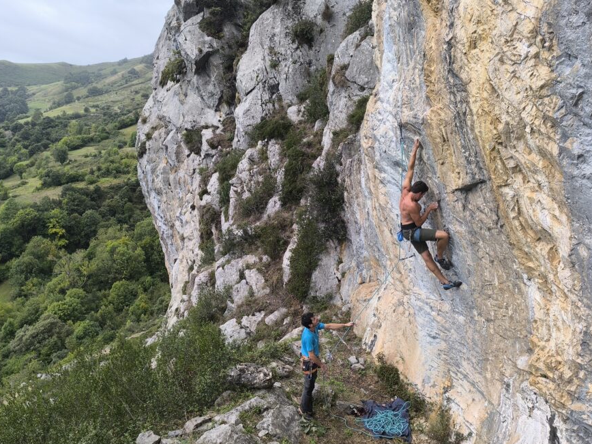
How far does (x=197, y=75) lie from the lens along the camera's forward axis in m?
27.5

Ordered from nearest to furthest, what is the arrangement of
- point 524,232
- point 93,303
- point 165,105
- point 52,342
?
point 524,232, point 165,105, point 52,342, point 93,303

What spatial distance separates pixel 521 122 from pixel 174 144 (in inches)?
1034

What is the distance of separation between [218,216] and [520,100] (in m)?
19.3

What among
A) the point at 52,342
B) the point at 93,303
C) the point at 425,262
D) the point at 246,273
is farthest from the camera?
the point at 93,303

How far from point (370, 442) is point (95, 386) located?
20.4ft

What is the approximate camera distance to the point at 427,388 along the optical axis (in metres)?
8.71

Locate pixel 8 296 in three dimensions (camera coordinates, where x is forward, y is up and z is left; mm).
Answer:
(59382, -11712, 45259)

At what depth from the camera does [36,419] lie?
7.27 metres

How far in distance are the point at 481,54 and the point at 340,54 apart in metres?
12.2

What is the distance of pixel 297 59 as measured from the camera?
23.2m

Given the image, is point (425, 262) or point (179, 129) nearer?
point (425, 262)

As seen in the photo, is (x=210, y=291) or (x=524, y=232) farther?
(x=210, y=291)

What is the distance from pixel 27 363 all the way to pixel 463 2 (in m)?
47.9

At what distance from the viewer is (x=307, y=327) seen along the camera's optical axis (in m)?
7.96

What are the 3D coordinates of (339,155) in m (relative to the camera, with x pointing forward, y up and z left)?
(14.82, 2.55, -1.65)

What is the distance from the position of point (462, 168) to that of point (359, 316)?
275 inches

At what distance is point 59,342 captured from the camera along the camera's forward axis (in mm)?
42710

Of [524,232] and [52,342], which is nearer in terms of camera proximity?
[524,232]

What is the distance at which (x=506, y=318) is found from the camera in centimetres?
649

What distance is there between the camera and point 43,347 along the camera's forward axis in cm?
4211

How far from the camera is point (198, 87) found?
27558 mm

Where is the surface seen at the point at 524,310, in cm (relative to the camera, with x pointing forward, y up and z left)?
(610, -140, -358)
